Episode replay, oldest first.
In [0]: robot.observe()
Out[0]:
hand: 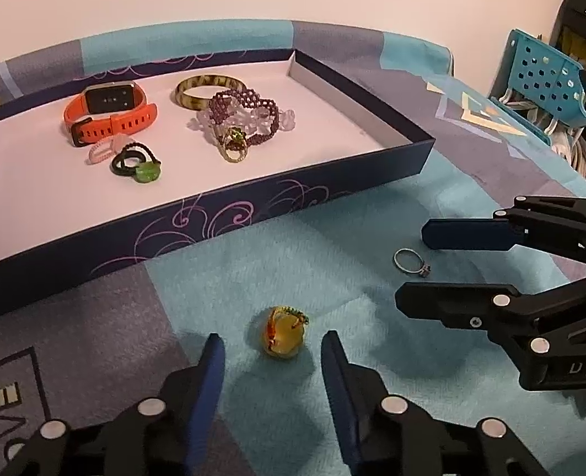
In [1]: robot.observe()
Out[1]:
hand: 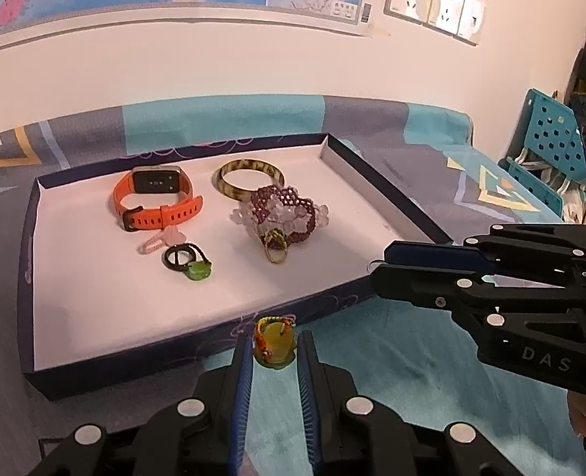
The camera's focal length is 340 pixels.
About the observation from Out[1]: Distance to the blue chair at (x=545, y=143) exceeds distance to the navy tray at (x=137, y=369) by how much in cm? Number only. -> 54.2
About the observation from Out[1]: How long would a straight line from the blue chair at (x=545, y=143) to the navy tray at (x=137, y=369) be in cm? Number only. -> 98.0
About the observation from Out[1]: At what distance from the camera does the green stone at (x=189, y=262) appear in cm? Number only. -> 21.8
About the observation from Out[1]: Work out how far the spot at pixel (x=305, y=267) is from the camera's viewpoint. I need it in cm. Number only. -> 24.0
